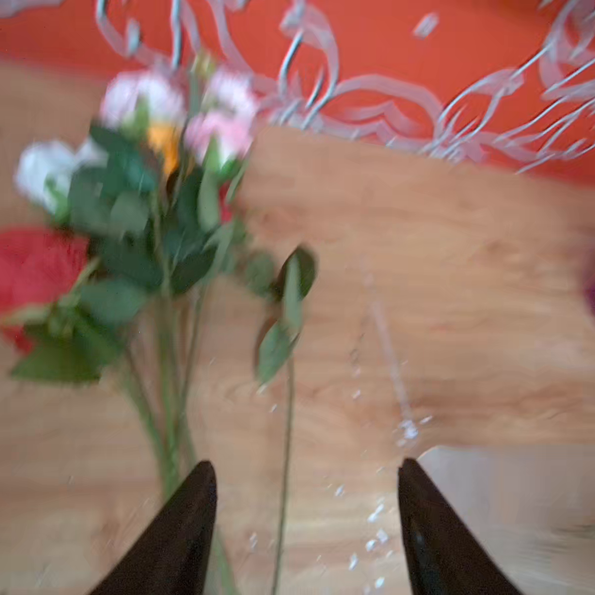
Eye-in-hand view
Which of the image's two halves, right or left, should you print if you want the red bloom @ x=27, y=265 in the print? left
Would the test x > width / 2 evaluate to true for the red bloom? no
